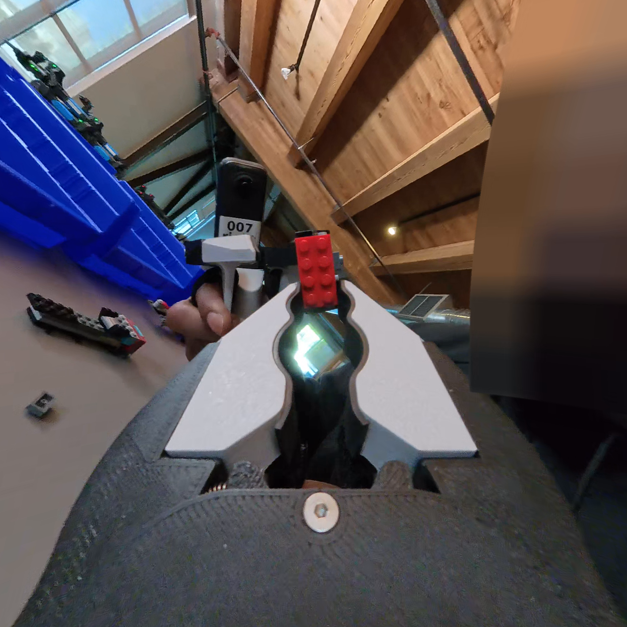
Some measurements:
Taking depth into account, what's the distance between the point at (250, 91) and the tan table at (45, 475)?
Answer:
about 572.4 cm
How far does the camera sit from the partly built model at (85, 323)?
Answer:
about 23.9 cm
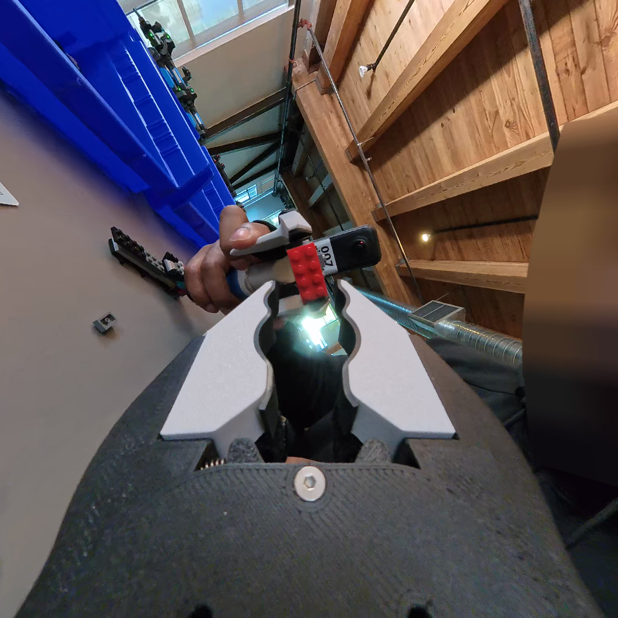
Taking depth into account, what's the distance between the point at (34, 78) and the red studded plate at (307, 273)?
Answer:
about 26.2 cm
How far does the camera sit from the point at (494, 399)?
Answer:
about 31.1 cm
